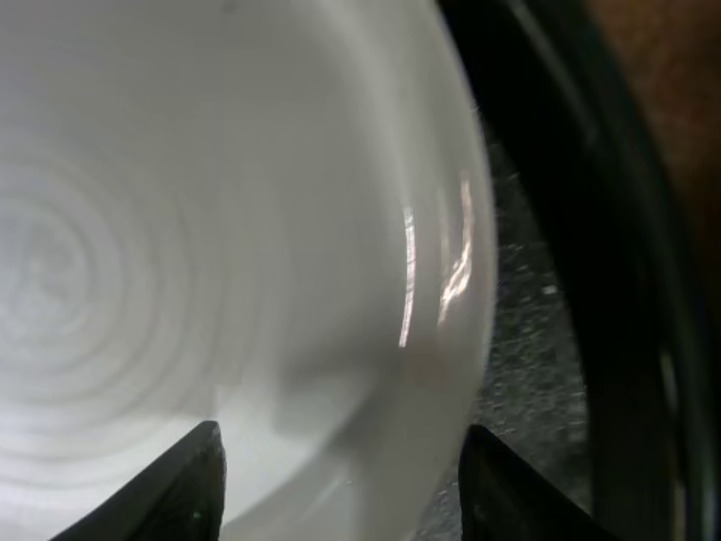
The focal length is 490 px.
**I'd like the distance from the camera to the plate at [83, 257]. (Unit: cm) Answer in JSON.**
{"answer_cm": 10.3}

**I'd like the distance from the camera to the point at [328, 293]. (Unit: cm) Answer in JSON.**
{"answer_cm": 10.3}

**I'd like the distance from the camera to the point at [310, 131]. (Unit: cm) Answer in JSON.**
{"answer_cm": 9.8}

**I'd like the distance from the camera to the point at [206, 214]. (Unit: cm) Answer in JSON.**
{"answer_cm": 10.1}

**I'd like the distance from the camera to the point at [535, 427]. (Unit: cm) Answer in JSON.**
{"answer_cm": 10.8}

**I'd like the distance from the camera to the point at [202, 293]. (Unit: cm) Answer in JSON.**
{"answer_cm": 10.3}

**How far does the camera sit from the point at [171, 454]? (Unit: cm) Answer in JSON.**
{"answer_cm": 7.6}

